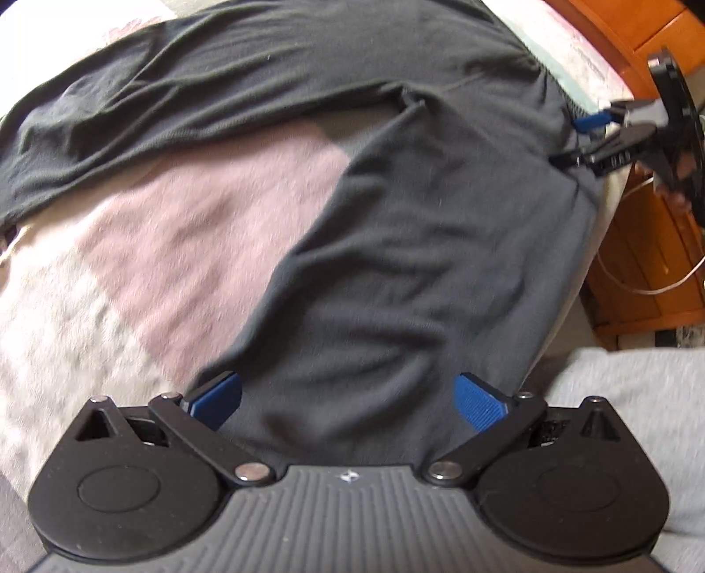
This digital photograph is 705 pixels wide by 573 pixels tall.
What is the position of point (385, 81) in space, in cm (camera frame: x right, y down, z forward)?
(2.7, -16.1, 20.6)

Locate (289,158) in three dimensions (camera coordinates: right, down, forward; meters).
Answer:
(-0.038, -0.088, 0.194)

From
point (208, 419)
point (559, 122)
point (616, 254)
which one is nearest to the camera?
point (208, 419)

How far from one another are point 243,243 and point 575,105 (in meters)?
0.423

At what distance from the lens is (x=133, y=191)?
0.543ft

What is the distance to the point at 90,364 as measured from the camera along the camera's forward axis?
143 millimetres

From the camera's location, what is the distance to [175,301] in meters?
0.164

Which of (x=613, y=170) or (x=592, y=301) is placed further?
(x=592, y=301)

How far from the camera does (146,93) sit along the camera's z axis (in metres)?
0.166

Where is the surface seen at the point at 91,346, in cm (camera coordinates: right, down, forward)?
(-14.8, 2.8, 14.5)

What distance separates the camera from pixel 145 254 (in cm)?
16.3

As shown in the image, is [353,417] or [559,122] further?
[559,122]

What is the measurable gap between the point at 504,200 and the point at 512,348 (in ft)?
0.374

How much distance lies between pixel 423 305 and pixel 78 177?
246 millimetres

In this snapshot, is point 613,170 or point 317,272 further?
point 613,170

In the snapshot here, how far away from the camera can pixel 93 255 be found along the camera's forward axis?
6.03 inches

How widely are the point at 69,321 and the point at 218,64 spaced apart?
211mm

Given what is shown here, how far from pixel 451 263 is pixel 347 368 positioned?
0.313ft

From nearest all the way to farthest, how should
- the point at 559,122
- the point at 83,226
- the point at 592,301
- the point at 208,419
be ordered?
the point at 208,419 < the point at 83,226 < the point at 559,122 < the point at 592,301

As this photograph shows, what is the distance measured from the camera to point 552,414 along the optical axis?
0.268ft

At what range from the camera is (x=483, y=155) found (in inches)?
9.10

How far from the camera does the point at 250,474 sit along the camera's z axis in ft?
0.194

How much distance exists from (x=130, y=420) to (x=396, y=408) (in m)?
0.137
